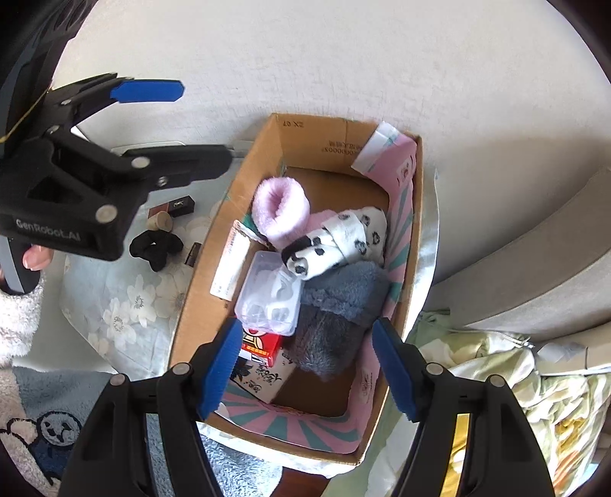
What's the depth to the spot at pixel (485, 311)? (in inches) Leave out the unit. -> 11.3
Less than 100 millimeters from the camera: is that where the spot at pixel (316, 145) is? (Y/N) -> N
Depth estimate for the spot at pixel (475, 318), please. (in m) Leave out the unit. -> 0.317
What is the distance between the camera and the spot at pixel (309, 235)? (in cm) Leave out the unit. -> 20.6
